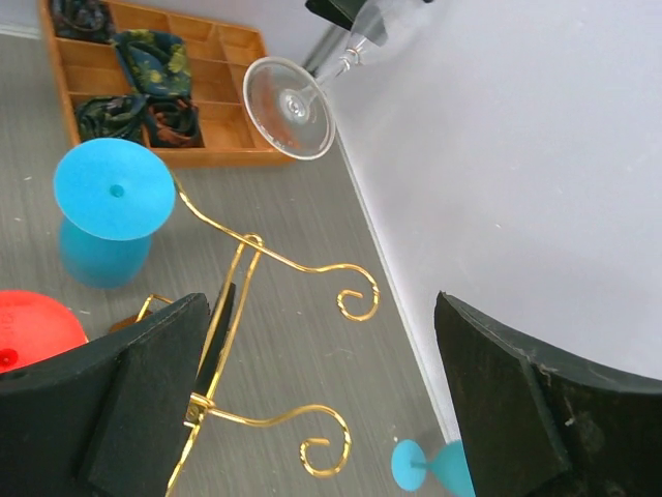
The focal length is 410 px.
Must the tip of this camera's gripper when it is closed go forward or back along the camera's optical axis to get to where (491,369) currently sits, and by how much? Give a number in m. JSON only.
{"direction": "back", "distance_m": 0.051}

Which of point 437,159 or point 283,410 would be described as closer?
point 283,410

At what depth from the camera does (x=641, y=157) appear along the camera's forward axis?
0.47 metres

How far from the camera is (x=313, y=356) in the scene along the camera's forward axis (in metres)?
0.63

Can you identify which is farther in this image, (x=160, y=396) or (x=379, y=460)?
(x=379, y=460)

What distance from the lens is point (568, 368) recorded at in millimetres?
79

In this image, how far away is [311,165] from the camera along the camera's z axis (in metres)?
0.77

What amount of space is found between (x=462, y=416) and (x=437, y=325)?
0.03 metres

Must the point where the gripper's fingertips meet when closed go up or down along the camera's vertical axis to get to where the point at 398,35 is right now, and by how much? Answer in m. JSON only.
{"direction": "up", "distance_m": 0.195}

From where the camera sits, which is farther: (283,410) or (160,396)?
(283,410)

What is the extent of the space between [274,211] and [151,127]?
0.753ft

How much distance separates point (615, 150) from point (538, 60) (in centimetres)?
16.0

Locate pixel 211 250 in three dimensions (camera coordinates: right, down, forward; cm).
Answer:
(-16.9, -0.5, 60.2)

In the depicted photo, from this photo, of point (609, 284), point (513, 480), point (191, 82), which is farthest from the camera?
point (191, 82)

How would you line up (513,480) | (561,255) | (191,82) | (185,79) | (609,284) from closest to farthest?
(513,480), (609,284), (561,255), (185,79), (191,82)

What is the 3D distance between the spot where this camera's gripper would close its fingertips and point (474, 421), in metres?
0.07

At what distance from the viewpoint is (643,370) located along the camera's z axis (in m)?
0.50

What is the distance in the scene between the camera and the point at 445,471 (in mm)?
560

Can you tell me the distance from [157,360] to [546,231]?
0.58 m

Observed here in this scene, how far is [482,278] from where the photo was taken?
65.2cm

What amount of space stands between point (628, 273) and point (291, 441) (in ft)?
1.60

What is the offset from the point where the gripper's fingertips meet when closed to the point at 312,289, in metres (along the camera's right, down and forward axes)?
(-0.019, 0.042, 0.527)

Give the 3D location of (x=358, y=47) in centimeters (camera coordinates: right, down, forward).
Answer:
(2.6, -16.0, 31.4)

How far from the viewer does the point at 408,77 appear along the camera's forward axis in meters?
0.71

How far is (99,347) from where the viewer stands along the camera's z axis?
0.302 ft

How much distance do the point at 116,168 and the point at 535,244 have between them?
540 millimetres

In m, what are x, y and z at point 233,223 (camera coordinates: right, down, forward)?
(-0.145, -0.047, 0.638)
